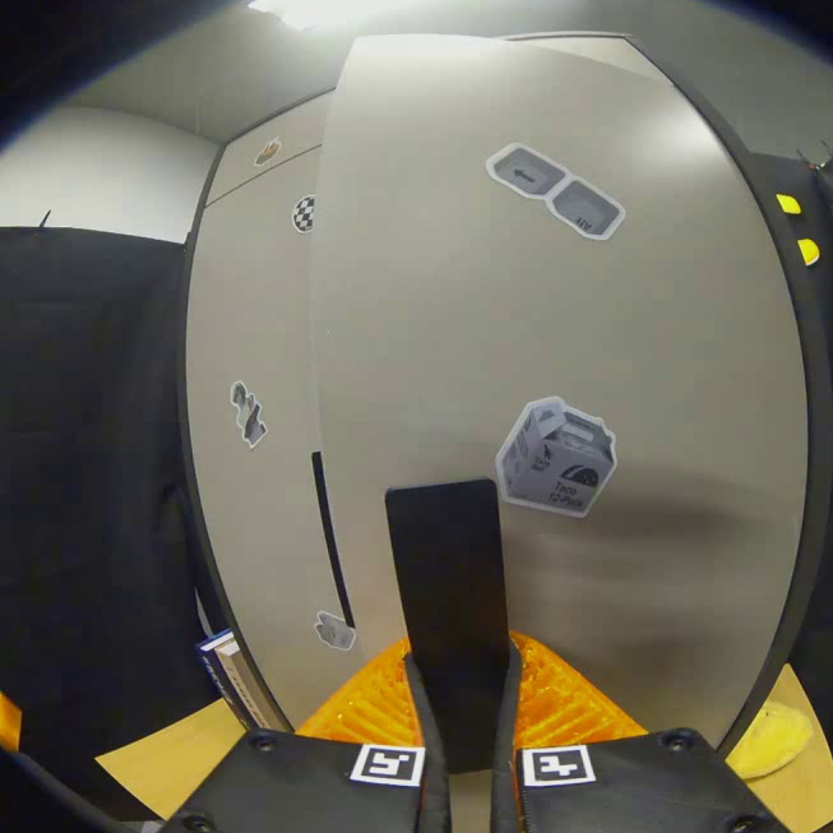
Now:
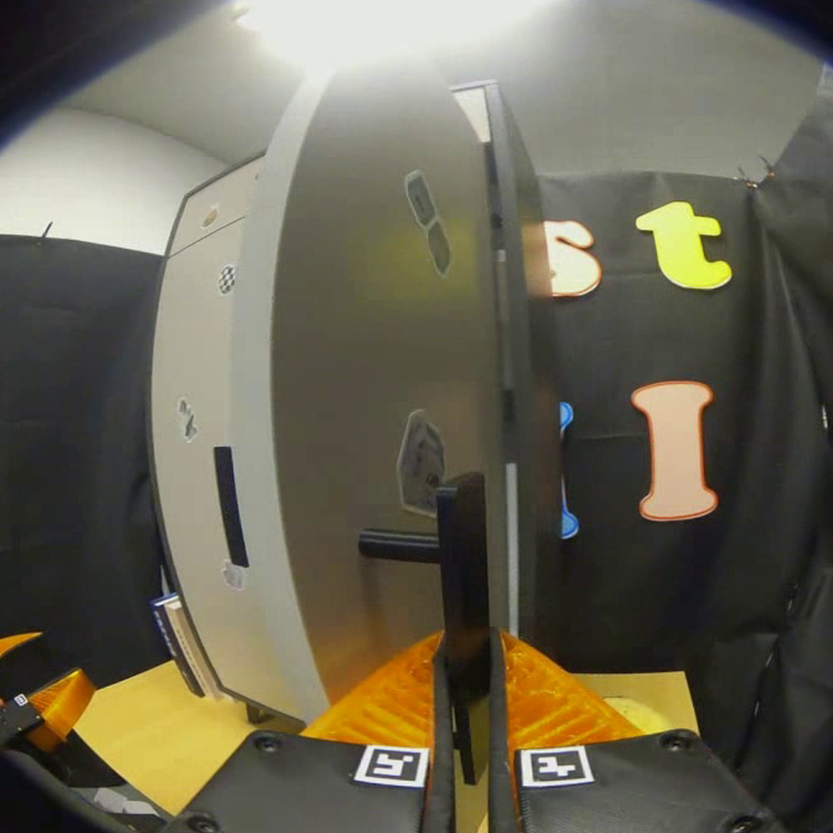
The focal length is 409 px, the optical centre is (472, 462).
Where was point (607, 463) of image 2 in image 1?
hidden
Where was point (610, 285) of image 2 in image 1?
hidden
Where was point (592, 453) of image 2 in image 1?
hidden
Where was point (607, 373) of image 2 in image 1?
hidden
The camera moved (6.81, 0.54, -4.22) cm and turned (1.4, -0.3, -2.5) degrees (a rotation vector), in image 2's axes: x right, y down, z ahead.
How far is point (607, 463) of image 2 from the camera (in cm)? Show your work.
In image 1: hidden, so can't triangulate
Estimated depth ≈ 81.0 cm
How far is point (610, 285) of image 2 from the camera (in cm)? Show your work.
In image 1: hidden, so can't triangulate
Estimated depth ≈ 79.7 cm
